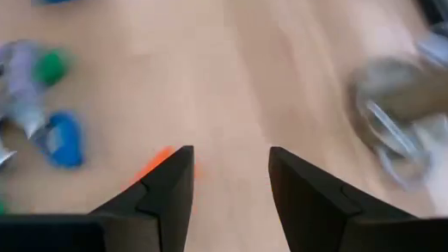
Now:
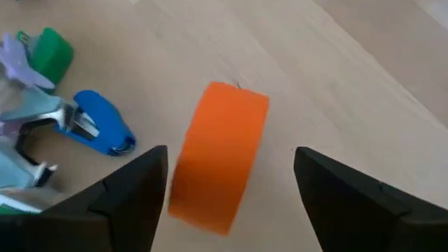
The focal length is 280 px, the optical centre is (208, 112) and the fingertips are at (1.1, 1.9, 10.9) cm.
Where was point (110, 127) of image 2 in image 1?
[68, 148]
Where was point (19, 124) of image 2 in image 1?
[0, 114]
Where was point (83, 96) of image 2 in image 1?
[59, 117]
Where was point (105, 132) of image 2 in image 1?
[62, 150]
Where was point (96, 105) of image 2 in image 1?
[64, 127]
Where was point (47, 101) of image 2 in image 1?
[27, 111]
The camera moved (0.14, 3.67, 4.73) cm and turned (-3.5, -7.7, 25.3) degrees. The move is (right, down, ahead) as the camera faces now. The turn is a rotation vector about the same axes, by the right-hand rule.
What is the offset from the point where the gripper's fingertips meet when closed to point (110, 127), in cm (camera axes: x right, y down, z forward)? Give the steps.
Match in image 1: (68, 148)
Lens distortion: small
Without the rotation = (68, 148) rotated by (3.5, 7.7, -25.3) degrees = (135, 175)
Disparity in y = 175 - 127 = 48 px
Pixels from centre = 175 - 112 = 63 px
Depth = (focal length * move down - pixels from centre * move ahead) / disparity = (280 * 3.67 - 63 * 4.73) / 48 = (1027.6 - 297.99) / 48 = 729.61 / 48 = 15.2 cm
Right of the camera = (x - centre x) * depth / focal length = (110 - 208) * 15.2 / 280 = -5.3 cm
Down from the camera = (y - centre y) * depth / focal length = (127 - 112) * 15.2 / 280 = 0.8 cm
Offset = (right, down, depth) - fingertips = (-5.3, 0.8, 15.2) - (1.1, 1.9, 10.9) = (-6.4, -1.1, 4.3) cm
Is that point where the fingertips would close? no
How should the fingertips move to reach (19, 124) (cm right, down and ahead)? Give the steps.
Match in image 1: (0, 114)
Lens distortion: small
Without the rotation = (0, 114) rotated by (3.5, 7.7, -25.3) degrees = (69, 171)
Disparity in x = 69 - 19 = 50 px
Pixels from centre = 69 - 208 = -139 px
Depth = (focal length * move right - pixels from centre * move ahead) / disparity = (280 * 0.14 - (-139) * 4.73) / 50 = (39.2 - (-657.47)) / 50 = 696.67 / 50 = 13.9 cm
Right of the camera = (x - centre x) * depth / focal length = (19 - 208) * 13.9 / 280 = -9.4 cm
Down from the camera = (y - centre y) * depth / focal length = (124 - 112) * 13.9 / 280 = 0.6 cm
Offset = (right, down, depth) - fingertips = (-9.4, 0.6, 13.9) - (1.1, 1.9, 10.9) = (-10.5, -1.3, 3.0) cm
Is that point where the fingertips would close? no
